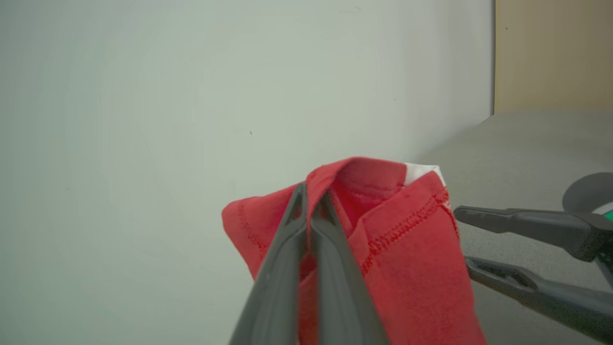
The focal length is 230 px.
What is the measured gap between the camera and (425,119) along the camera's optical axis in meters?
1.029

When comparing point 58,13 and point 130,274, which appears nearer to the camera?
point 58,13

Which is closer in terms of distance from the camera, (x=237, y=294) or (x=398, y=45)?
(x=237, y=294)

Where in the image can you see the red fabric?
(407, 239)

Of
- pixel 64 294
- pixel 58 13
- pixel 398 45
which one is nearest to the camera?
pixel 58 13

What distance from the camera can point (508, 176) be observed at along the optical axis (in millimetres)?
588

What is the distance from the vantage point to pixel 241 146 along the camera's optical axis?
1.875ft

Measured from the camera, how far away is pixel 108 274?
0.456 meters

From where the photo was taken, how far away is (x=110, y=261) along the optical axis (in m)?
0.454

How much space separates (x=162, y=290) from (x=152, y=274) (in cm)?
4.7

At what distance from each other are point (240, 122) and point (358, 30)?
485 mm

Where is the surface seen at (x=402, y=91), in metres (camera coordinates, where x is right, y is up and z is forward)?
(0.364, 0.355, 0.892)

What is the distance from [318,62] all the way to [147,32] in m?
0.411

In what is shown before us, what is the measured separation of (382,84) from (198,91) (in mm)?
621

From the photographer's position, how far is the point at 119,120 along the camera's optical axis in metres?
0.425

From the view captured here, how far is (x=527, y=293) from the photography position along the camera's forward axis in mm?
117

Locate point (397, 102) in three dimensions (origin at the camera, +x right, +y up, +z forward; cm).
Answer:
(34.3, 31.0, 88.7)

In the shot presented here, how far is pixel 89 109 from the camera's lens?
395 mm
